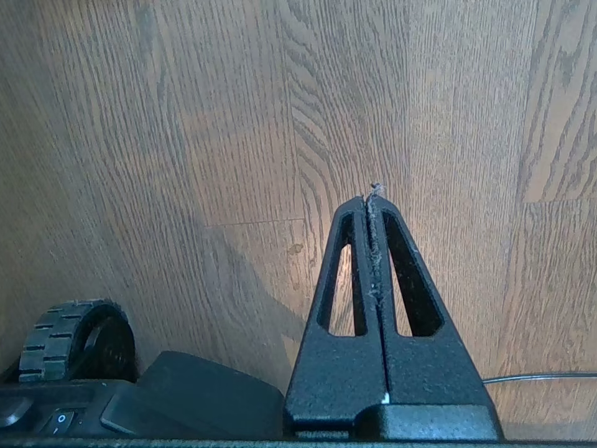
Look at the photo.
* **measured depth of the point at 254,177:** 0.468 m
* **the point at 196,181 distance from the point at 291,57:** 0.177 m
* **depth to the point at 196,181:** 0.478 m
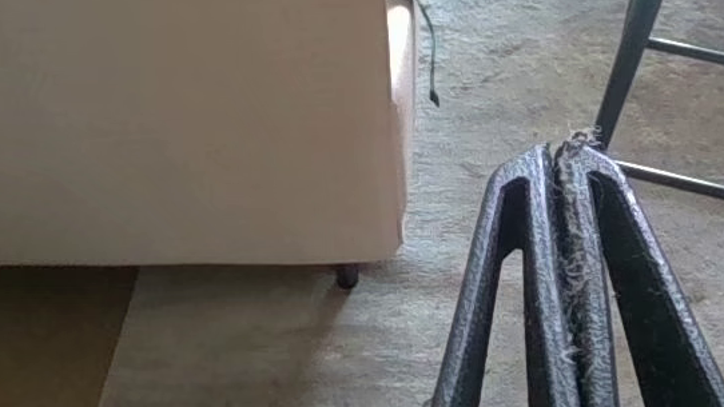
* **measured depth of the point at 701,135:** 1.532 m
* **the point at 279,120 distance from the point at 203,87:** 0.093 m
* **depth to the point at 62,122:** 1.067 m
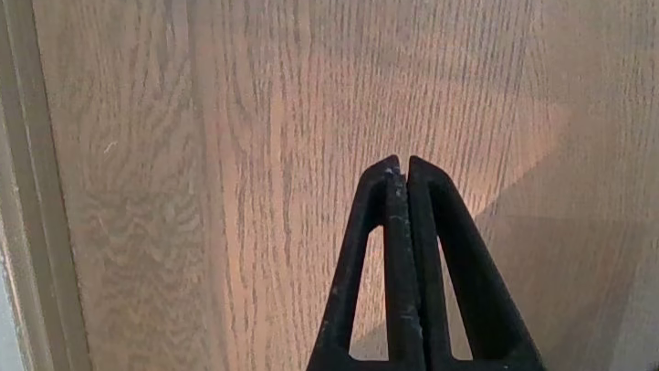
* **measured depth of the point at 474,126:** 0.475 m
* **the point at 467,24 distance from the point at 399,110:** 0.082 m
* **depth to the point at 26,350:** 0.485 m
